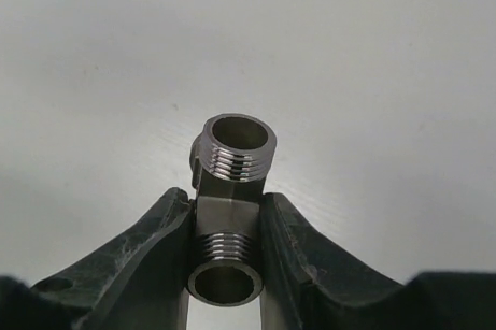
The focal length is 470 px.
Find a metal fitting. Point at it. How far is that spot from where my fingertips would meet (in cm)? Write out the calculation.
Where the fingertips would meet: pixel (225, 201), depth ≈ 14.9 cm
Metal fitting: pixel (231, 156), depth ≈ 12.6 cm
Forward = object depth − fingertip depth = 12.6 − 14.9 = -2.3 cm
Right of the fingertips ≈ 0.2 cm
Down from the fingertips ≈ -1.5 cm
Distance = √(forward² + right² + down²) = √((-2.3)² + 0.2² + (-1.5)²) = 2.8 cm
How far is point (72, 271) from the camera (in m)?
0.082
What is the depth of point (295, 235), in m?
0.102
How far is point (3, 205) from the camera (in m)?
0.418
